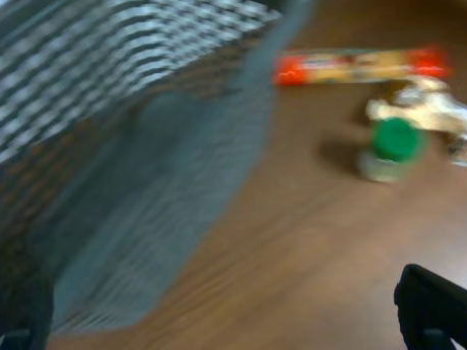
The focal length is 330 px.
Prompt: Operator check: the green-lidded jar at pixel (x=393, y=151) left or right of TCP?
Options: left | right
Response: right

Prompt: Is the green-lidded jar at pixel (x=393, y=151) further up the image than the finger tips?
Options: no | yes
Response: yes

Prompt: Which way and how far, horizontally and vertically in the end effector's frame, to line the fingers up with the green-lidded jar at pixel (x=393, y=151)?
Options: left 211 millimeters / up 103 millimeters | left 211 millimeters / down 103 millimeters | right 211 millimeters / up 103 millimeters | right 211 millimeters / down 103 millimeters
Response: right 211 millimeters / down 103 millimeters

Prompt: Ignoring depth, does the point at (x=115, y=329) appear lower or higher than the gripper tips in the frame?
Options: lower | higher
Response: lower

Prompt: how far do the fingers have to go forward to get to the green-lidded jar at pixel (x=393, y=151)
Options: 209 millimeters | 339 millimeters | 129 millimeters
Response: 339 millimeters

